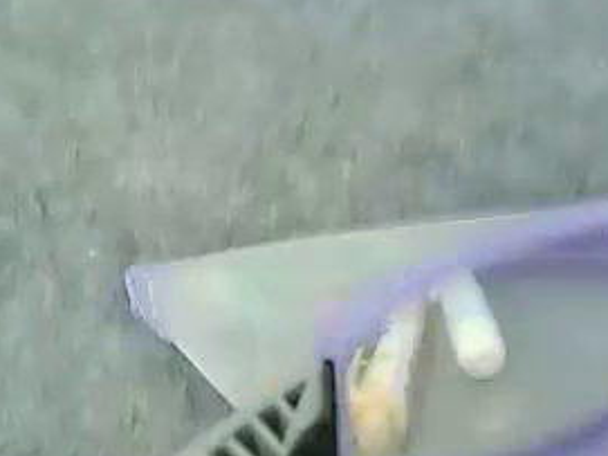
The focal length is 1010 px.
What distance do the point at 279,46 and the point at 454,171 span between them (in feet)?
0.270

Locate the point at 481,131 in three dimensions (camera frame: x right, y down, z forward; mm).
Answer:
(70, -38, 394)

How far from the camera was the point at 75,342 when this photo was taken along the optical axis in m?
0.341

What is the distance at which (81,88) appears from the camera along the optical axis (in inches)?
14.60

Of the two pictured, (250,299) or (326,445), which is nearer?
(326,445)

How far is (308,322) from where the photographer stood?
0.355 m

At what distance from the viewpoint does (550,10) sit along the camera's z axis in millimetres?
418

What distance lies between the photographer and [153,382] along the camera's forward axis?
0.341 metres

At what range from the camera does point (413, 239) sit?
0.373m

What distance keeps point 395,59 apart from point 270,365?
0.434 ft

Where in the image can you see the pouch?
[604, 342]

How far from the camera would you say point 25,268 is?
13.63 inches

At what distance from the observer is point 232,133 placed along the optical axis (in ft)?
1.231

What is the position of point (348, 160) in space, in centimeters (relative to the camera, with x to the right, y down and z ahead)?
(1.7, -2.5, 37.9)

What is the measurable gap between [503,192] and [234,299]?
0.370 ft

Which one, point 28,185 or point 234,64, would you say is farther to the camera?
point 234,64

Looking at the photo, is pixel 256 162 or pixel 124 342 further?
pixel 256 162

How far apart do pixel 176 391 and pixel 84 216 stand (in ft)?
0.223
